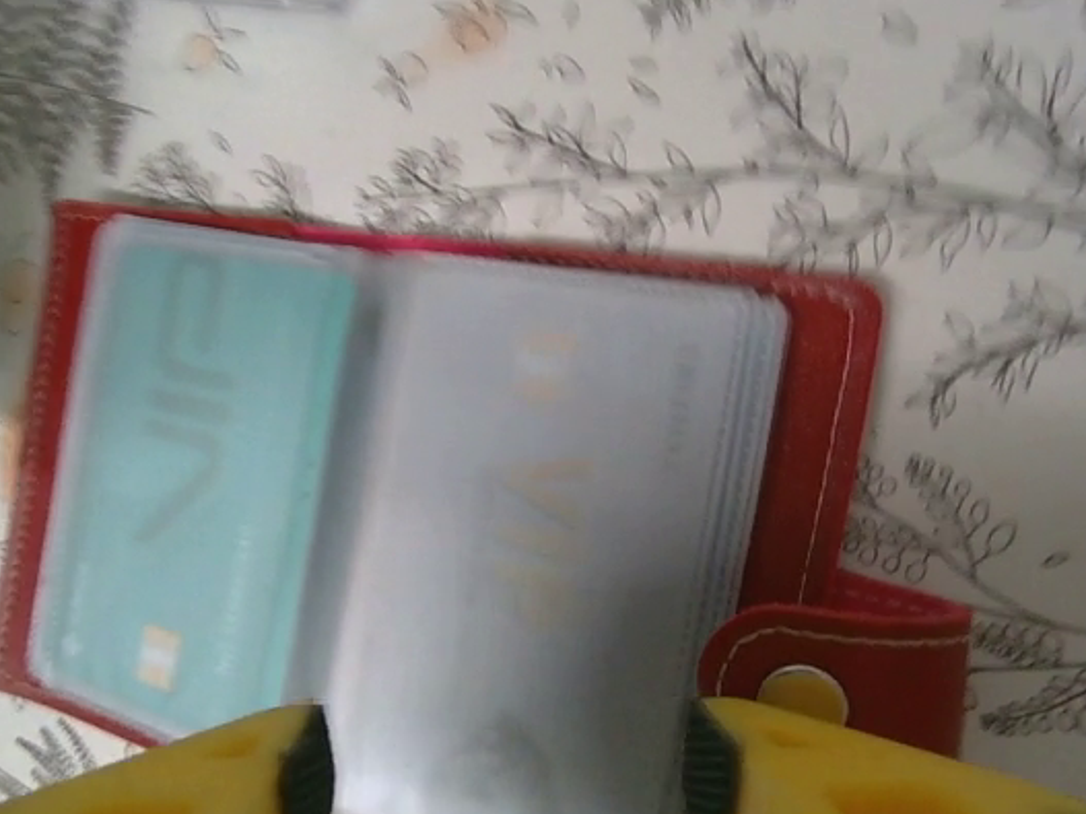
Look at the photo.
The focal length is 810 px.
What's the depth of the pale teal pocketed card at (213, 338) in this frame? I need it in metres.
Roughly 0.146 metres.
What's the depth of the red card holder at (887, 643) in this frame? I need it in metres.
Roughly 0.089 metres.
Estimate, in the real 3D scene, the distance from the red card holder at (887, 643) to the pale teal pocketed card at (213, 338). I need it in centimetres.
Estimated: 11.8 centimetres.
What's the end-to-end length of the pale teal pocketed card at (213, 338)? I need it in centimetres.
About 9.2 centimetres, I think.
